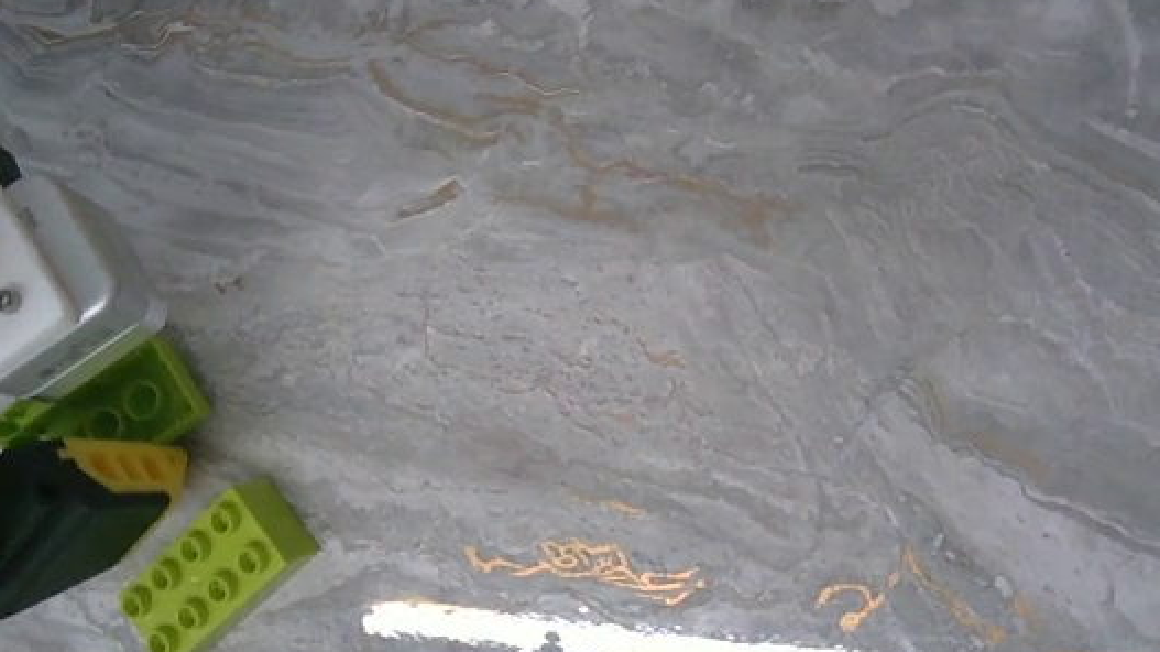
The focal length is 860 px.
Question: Depth reading at the lime green brick at column 238, row 553? A rough figure will do. Answer in a sentence.
Answer: The lime green brick at column 238, row 553 sits 11 in from the camera.

Question: would the lime green brick at column 238, row 553 be more than 3 in across
Answer: No

